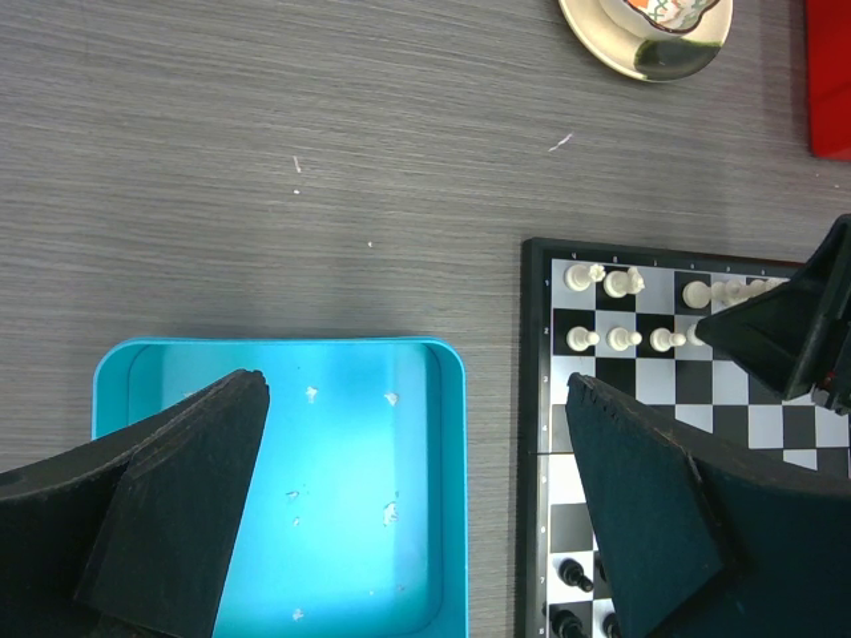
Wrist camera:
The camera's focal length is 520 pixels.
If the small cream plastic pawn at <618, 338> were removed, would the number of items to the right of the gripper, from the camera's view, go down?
yes
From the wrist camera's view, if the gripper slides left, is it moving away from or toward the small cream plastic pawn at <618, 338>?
away from
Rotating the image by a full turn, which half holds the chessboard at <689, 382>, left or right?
right
